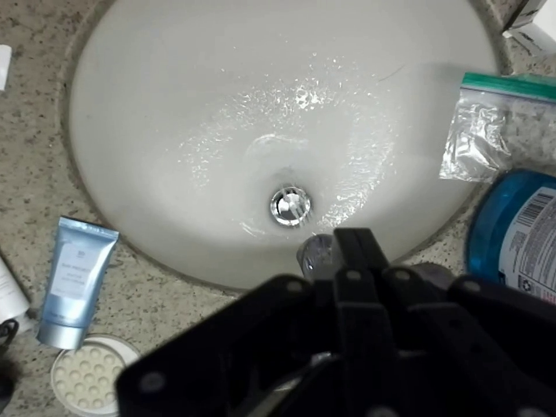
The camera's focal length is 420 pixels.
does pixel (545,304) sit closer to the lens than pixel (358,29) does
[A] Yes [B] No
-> A
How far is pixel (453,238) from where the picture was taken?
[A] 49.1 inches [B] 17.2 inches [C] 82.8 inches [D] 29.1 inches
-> B
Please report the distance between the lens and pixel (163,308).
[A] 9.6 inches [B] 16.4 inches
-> B
